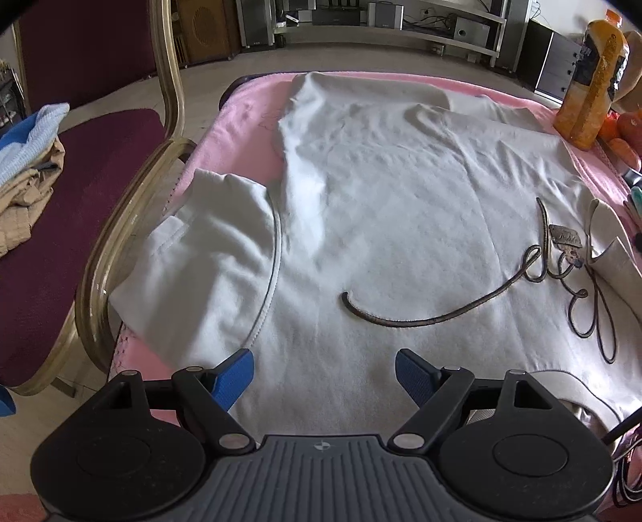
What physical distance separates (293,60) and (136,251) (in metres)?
1.882

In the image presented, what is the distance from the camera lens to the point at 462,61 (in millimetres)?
1665

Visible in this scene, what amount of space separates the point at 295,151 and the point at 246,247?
0.131m

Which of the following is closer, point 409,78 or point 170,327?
point 170,327

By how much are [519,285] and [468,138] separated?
0.218m

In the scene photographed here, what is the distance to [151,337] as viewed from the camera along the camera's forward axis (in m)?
0.185

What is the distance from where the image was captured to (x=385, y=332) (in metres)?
0.184

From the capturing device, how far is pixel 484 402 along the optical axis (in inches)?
3.28

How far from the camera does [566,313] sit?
187 mm

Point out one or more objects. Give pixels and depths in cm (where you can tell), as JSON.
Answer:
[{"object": "dark cursive script design", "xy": [474, 305], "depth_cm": 19.3}, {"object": "white sweatshirt", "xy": [401, 209], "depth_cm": 24.2}, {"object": "pink blanket", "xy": [237, 125], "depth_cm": 33.2}, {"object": "orange bottle", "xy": [592, 84]}, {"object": "maroon chair", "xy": [133, 209], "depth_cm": 24.3}]

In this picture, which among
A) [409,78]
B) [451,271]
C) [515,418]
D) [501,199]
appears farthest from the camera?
[409,78]

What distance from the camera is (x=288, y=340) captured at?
0.592 ft

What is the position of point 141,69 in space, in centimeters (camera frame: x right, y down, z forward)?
(-26.0, -30.3, 28.2)

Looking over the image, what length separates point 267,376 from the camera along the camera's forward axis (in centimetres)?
16.9

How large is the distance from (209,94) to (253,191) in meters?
1.505

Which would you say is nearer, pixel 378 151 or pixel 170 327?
pixel 170 327

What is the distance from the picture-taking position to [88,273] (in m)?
0.197

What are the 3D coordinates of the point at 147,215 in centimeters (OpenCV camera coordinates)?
(-18.2, -6.9, 26.3)
